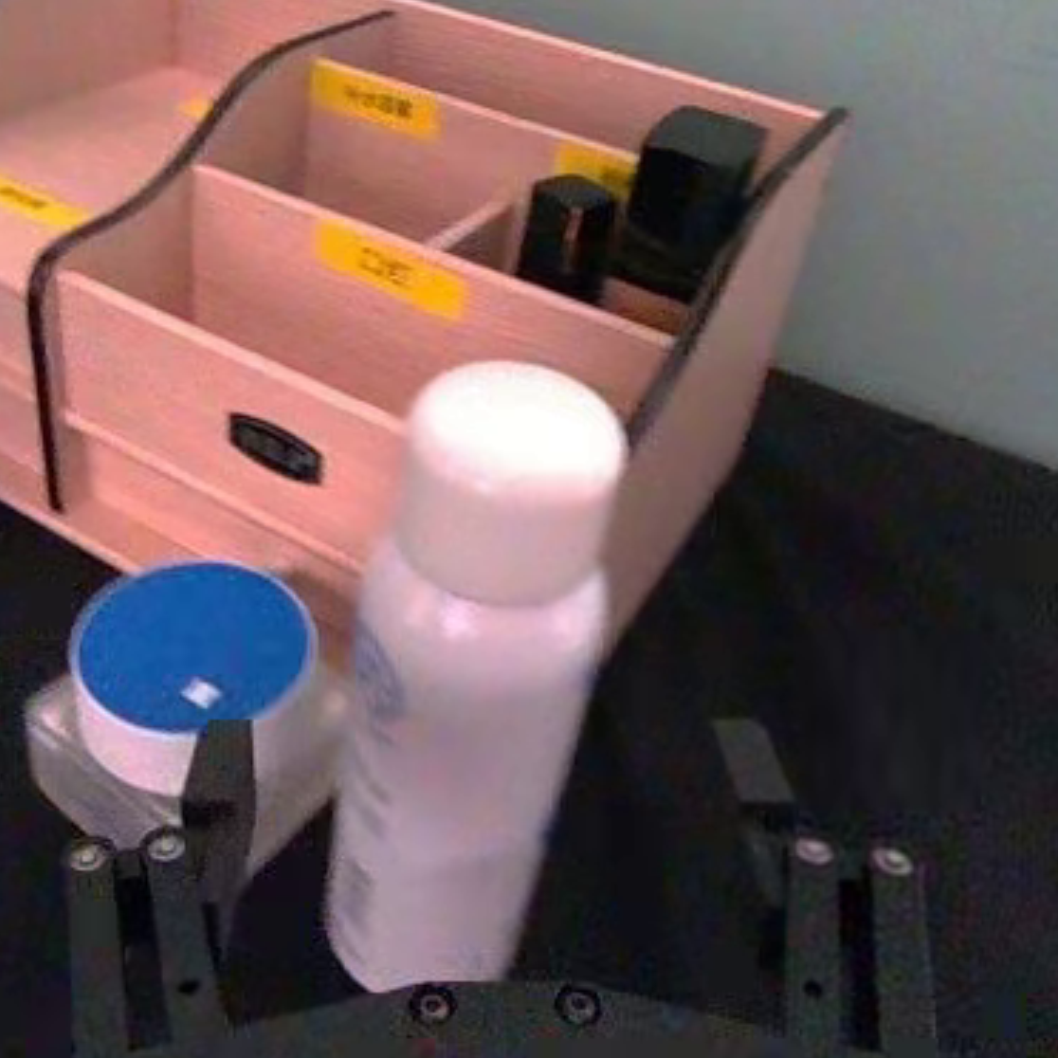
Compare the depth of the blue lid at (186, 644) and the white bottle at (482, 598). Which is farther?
the blue lid
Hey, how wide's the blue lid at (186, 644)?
about 52 mm
